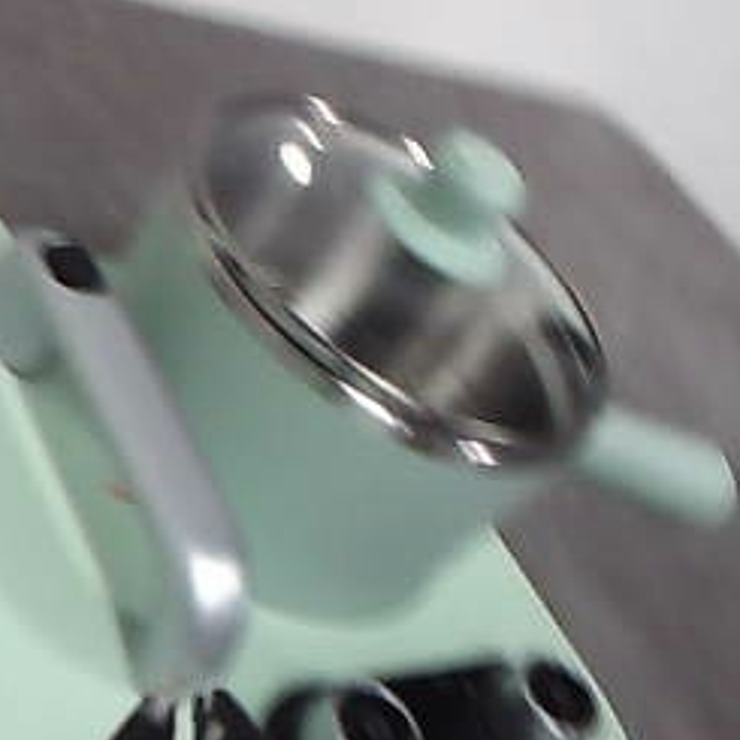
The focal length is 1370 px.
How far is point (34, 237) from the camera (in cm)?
38.3
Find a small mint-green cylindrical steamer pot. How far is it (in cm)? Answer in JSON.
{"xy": [321, 394], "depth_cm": 37.1}
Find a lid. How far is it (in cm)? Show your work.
Location: (376, 255)
Endpoints: (215, 138), (602, 396)
Size in pixels = √((602 - 215)² + (396 - 138)²) = 465 px
True size ≈ 14.8 cm
Distance from the camera = focal length · true size / size in pixels = 1370 · 14.8 / 465 = 43.6 cm
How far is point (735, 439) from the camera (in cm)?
80.5
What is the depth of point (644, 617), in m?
0.631
